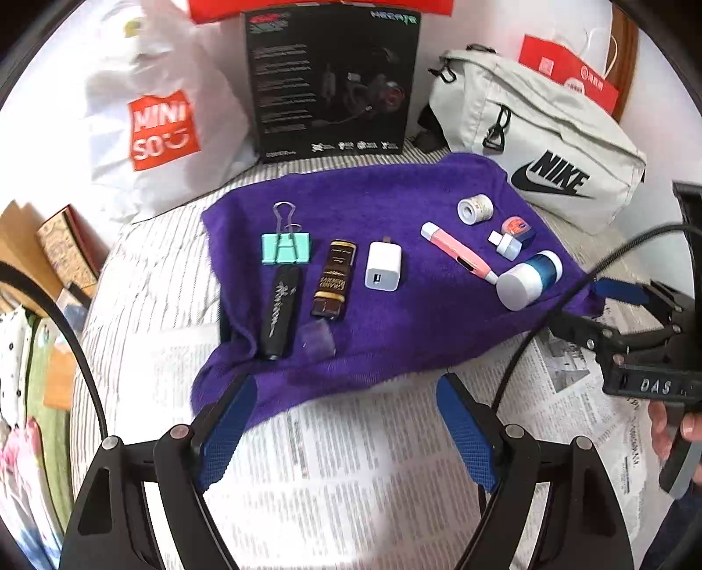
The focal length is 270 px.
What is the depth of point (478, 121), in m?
0.260
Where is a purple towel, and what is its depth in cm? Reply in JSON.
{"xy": [444, 315], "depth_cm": 20.9}
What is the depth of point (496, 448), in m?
0.062
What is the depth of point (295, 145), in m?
0.324
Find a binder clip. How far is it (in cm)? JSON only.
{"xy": [281, 248], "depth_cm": 22.9}
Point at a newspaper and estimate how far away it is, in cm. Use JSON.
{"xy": [356, 479], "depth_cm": 14.8}
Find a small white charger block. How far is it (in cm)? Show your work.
Location: (384, 254)
Opposite edges: (381, 290), (386, 241)
Apparent span = sqrt((386 - 381)^2 + (290 - 241)^2) = 49 px
Physical span ≈ 4.0 cm
Distance = focal length * physical span / apparent span = 270 * 4.0 / 49 = 22.0 cm
